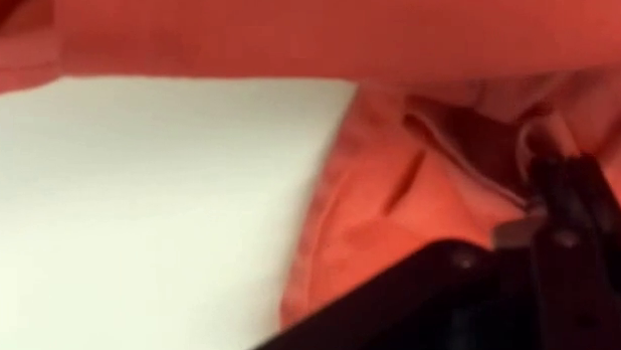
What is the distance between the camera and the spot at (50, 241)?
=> 20.9 centimetres
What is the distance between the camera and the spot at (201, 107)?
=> 18.9 centimetres
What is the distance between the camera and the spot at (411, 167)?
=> 18.8 centimetres
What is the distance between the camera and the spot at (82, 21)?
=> 14.2 centimetres
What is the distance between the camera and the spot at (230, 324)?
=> 22.8 centimetres
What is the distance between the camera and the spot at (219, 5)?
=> 14.6 centimetres
